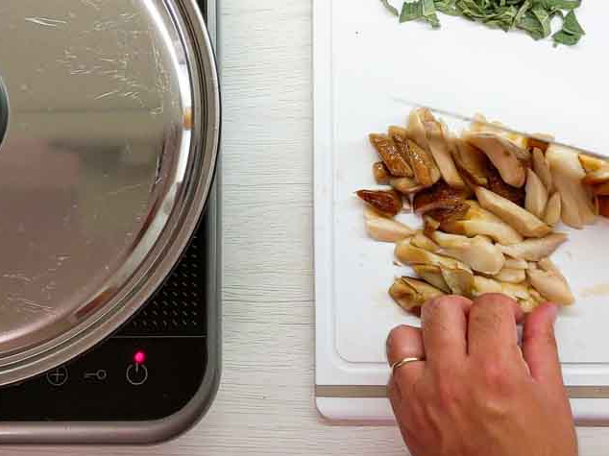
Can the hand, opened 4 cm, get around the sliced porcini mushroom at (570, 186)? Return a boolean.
true
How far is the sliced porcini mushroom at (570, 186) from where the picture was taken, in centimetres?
57.6 cm
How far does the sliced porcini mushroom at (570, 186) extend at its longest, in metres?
0.053 m
